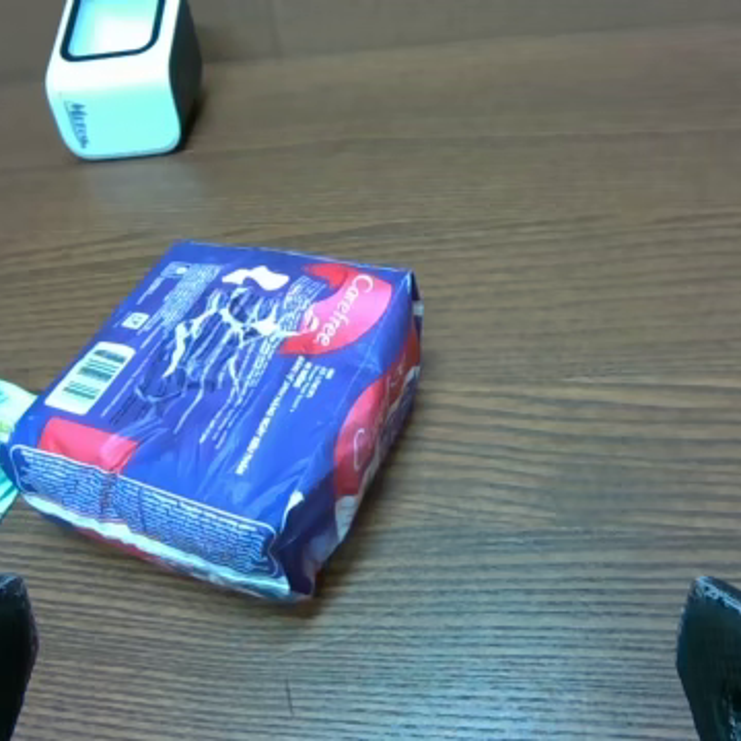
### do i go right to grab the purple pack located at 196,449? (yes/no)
No.

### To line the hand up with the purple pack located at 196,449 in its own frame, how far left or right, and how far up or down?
The gripper should go 51 millimetres left and 42 millimetres down.

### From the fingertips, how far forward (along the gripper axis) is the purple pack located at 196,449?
It's 112 millimetres.

